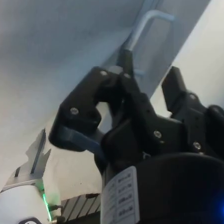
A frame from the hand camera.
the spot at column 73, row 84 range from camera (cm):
59
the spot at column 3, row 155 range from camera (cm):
65
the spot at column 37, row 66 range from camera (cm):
53
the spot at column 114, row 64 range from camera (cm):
62
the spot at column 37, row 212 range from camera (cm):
74
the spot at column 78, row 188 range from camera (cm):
95
